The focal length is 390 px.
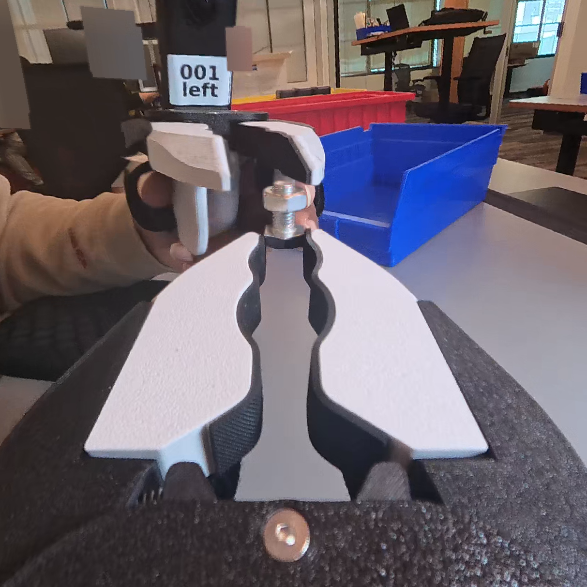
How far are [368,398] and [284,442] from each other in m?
0.17

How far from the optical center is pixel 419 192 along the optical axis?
37.8 cm

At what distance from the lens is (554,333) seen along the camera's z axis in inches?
11.65

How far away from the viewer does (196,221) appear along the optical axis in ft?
0.55

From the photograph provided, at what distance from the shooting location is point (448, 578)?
0.05 meters

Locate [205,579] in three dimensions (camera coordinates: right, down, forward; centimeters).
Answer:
(-1.0, 3.3, 4.9)

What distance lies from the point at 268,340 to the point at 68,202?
0.773 ft

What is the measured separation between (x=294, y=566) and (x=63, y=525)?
3.3cm

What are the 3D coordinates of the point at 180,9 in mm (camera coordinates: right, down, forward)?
(-63, -159, 203)

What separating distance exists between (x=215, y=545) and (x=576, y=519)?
1.96 inches

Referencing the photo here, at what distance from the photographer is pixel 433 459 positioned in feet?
0.21

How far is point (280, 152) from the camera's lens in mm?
156

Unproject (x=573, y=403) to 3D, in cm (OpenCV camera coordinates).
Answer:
(16.5, 6.3, 24.1)

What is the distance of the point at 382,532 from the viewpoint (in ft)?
0.17

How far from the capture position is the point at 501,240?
0.44 m

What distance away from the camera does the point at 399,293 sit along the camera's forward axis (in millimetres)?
99
